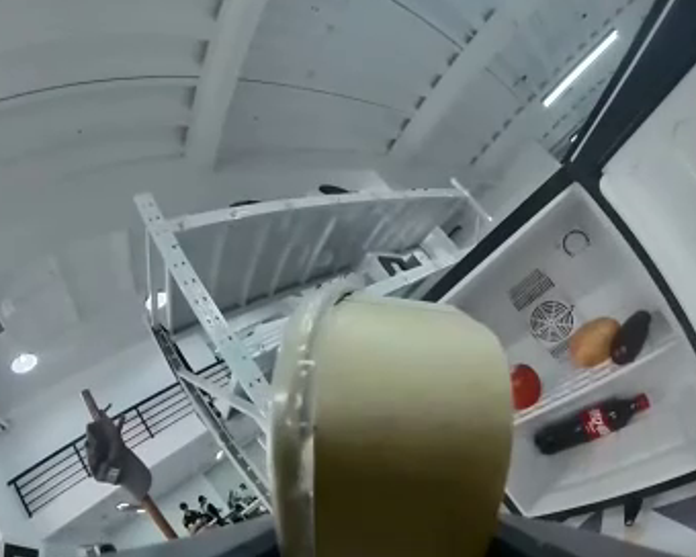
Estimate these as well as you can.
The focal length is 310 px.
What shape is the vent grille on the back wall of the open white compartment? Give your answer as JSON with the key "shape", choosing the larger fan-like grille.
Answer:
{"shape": "round"}
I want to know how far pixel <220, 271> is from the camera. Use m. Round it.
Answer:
1.1
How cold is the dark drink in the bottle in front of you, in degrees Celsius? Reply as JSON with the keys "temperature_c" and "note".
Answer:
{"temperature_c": null, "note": "The temperature can't be told from a photo."}
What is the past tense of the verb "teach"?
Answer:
Taught
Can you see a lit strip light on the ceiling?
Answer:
Yes, at the upper right.
